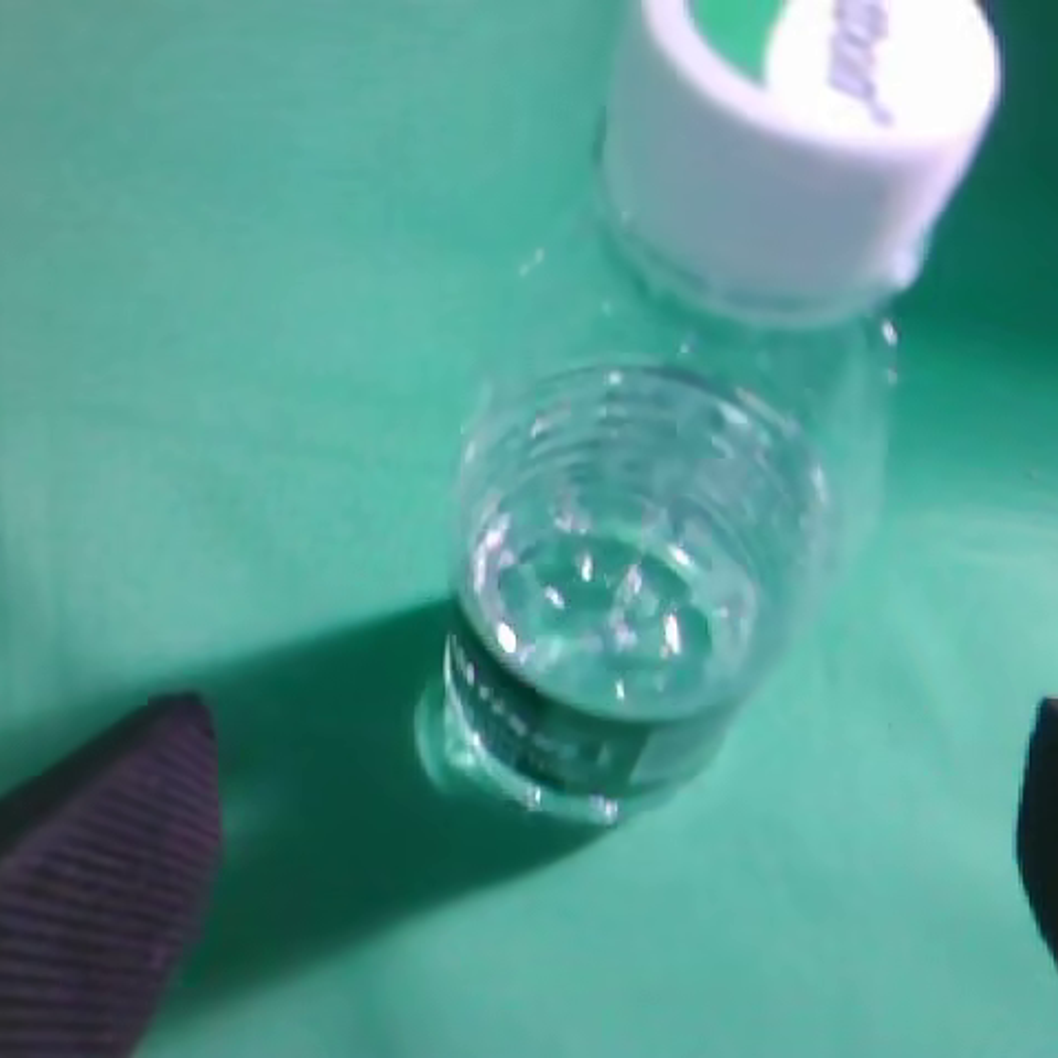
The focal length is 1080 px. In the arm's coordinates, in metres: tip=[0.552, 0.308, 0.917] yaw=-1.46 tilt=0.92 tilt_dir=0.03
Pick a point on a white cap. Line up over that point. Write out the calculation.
White cap: at (803, 133)
Going straight down, the gripper lands at: (555, 968)
Gap right in the image ≈ 0.005 m
Gap up in the image ≈ 0.036 m
Image right, in the arm's axes = (cos(yaw), sin(yaw)) = (cos(-1.46), sin(-1.46)) = (0.111, -0.994)
Image up, in the arm's axes = (-sin(yaw), cos(yaw)) = (0.994, 0.111)
Move = gap right * image right + gap up * image up = 0.005 * (0.111, -0.994) + 0.036 * (0.994, 0.111) = (0.036, -0.001) m
New position = tip + move = (0.552, 0.308) + (0.036, -0.001) = (0.588, 0.307) m
Distance to move = sqrt(0.036^2 + (-0.001)^2) = 0.036 m
Lined up already (within 0.02 m)? 0.036 >= 0.02, so no
